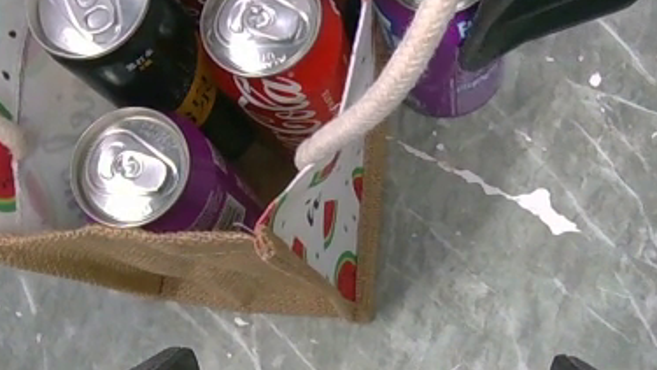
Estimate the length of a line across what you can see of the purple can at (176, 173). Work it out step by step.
Actual span: about 7.6 cm
Edges: (72, 160), (240, 182)
Apparent span = sqrt((240 - 72)^2 + (182 - 160)^2) = 169 px
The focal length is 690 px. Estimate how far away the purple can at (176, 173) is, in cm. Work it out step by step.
Distance = focal length * actual span / apparent span = 690 * 7.6 / 169 = 31.0 cm
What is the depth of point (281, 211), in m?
0.26
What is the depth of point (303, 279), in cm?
29.6
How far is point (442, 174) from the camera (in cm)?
39.6
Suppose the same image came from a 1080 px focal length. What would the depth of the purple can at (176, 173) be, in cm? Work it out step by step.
Distance = focal length * actual span / apparent span = 1080 * 7.6 / 169 = 48.6 cm
